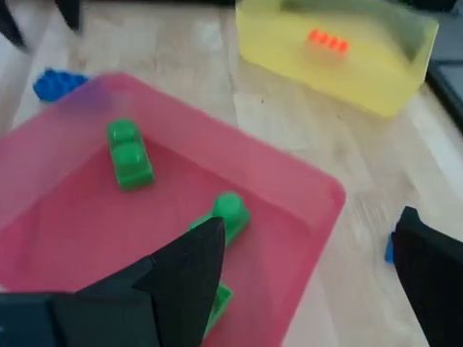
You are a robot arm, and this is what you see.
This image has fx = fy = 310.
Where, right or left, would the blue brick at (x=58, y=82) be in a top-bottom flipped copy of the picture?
Left.
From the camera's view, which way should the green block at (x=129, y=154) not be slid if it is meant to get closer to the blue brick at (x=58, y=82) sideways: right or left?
Right.
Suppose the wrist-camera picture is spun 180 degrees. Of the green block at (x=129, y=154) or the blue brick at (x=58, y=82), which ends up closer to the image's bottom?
The blue brick.
